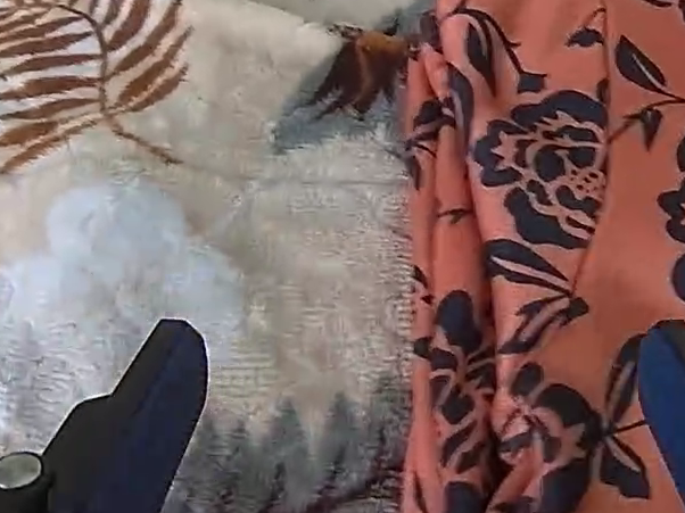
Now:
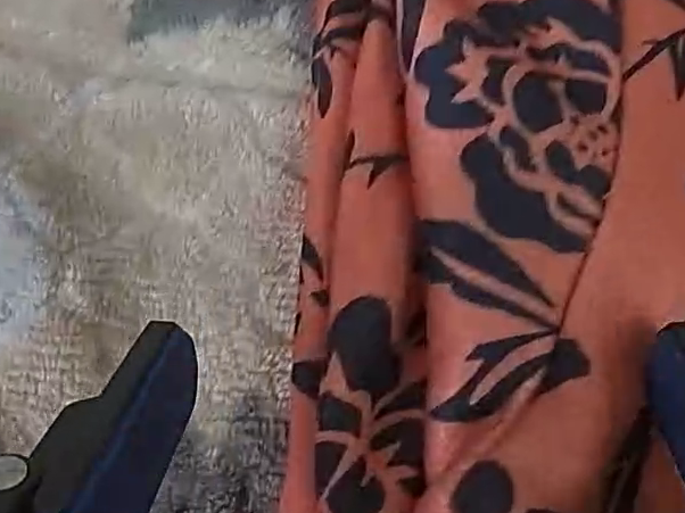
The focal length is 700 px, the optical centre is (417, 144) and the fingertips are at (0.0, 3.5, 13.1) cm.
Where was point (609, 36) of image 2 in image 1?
[597, 117]
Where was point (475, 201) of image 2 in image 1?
[514, 226]
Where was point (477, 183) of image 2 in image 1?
[515, 216]
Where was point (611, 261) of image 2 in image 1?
[604, 251]
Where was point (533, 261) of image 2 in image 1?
[552, 256]
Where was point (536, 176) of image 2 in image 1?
[551, 207]
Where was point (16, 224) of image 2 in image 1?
[214, 279]
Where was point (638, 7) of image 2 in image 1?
[619, 94]
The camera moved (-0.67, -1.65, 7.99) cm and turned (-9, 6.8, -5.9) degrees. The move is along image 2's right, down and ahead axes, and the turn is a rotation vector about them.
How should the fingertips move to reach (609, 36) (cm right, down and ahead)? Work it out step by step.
In image 1: (597, 117)
Lens distortion: small
With the camera's turn undone = (597, 117) rotated by (9, -6.8, 5.9) degrees = (520, 22)
Disparity in x = 520 - 609 = -89 px
Pixels from centre = 520 - 417 = 103 px
Depth = (focal length × move right - pixels from centre × move ahead) / disparity = (700 × (-0.67) - 103 × 7.99) / (-89) = (-469 - 822.97) / (-89) = -1291.97 / (-89) = 14.5 cm
Right of the camera = (x - centre x) × depth / focal length = (609 - 417) × 14.5 / 700 = 4.0 cm
Down from the camera = (y - centre y) × depth / focal length = (36 - 144) × 14.5 / 700 = -2.2 cm
From the fingertips = (right, down, depth) - fingertips = (4.0, -2.2, 14.5) - (0.0, 3.5, 13.1) = (4.0, -5.7, 1.4) cm
Between the fingers? no
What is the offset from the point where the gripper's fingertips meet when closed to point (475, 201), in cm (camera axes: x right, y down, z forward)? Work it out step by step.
In image 1: (514, 226)
Lens distortion: small
With the camera's turn undone = (514, 226) rotated by (9, -6.8, 5.9) degrees = (427, 121)
Disparity in y = 121 - 201 = -80 px
Pixels from centre = 121 - 144 = -23 px
Depth = (focal length × move down - pixels from centre × move ahead) / disparity = (700 × (-1.65) - (-23) × 7.99) / (-80) = (-1155 - (-183.77)) / (-80) = -971.23 / (-80) = 12.1 cm
Right of the camera = (x - centre x) × depth / focal length = (475 - 417) × 12.1 / 700 = 1.0 cm
Down from the camera = (y - centre y) × depth / focal length = (201 - 144) × 12.1 / 700 = 1.0 cm
From the fingertips = (right, down, depth) - fingertips = (1.0, 1.0, 12.1) - (0.0, 3.5, 13.1) = (1.0, -2.5, -1.0) cm
Between the fingers? no
